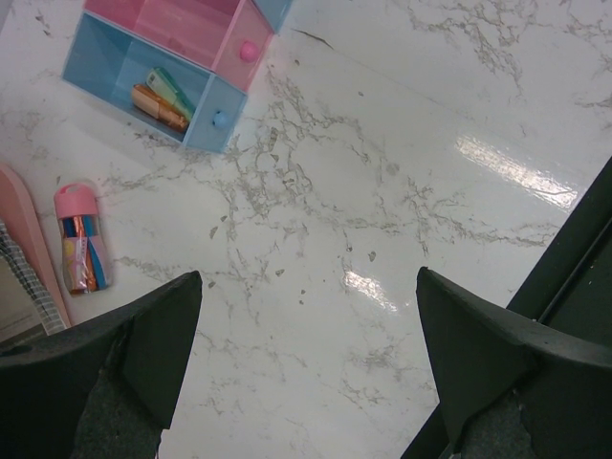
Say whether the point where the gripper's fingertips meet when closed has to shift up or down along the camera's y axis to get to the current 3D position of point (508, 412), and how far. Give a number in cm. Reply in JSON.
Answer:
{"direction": "down", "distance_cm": 2.0}

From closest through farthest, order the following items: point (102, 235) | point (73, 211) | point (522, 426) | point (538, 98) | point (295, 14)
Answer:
point (522, 426) → point (538, 98) → point (295, 14) → point (73, 211) → point (102, 235)

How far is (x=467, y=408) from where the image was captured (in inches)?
3.95

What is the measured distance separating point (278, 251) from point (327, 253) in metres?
0.055

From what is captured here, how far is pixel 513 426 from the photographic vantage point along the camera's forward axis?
0.077 m

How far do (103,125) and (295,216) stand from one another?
27.1cm

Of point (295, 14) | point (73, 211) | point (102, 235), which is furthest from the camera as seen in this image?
point (102, 235)

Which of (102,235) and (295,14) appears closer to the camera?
(295,14)

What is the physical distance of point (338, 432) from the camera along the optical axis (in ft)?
1.365

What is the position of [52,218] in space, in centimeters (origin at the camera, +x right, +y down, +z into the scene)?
(-33.9, -1.6, 48.5)

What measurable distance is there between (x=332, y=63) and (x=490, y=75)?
0.158m

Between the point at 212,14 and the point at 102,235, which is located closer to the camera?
the point at 212,14

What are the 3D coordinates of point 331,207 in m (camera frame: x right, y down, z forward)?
(0.021, -0.025, 0.405)

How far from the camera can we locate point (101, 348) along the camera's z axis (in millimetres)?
80

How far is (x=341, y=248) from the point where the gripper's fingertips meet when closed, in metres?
0.258

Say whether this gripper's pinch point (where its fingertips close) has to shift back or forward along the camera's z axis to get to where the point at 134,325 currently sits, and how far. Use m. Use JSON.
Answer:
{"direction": "back", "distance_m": 0.055}

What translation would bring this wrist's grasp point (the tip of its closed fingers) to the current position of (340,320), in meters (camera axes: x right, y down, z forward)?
(0.034, 0.080, 0.259)

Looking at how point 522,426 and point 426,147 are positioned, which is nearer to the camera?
point 522,426

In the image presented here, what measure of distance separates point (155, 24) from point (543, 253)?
19.41 inches

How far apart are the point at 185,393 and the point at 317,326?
0.623 ft

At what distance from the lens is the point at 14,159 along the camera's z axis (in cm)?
49.4

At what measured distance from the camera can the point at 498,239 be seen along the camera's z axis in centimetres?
37.0

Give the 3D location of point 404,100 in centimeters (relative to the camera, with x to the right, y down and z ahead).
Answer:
(9.5, -13.3, 38.3)

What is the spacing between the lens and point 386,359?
40.0cm

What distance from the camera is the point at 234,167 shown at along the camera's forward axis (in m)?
0.426

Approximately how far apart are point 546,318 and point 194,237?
1.264ft

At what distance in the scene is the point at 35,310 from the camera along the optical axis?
1.459ft
